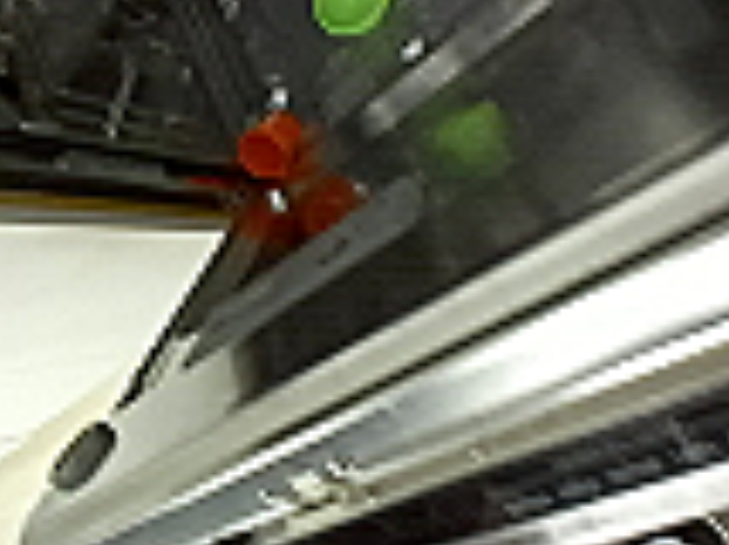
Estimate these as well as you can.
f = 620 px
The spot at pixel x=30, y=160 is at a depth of 24.3 in.
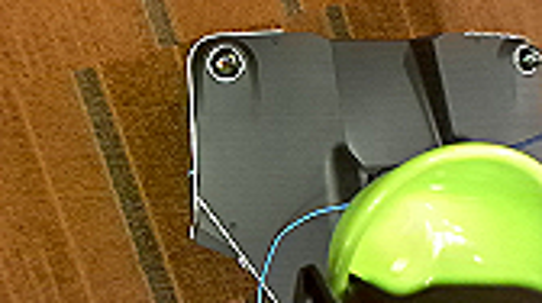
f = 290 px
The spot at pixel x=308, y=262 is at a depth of 15.6 in.
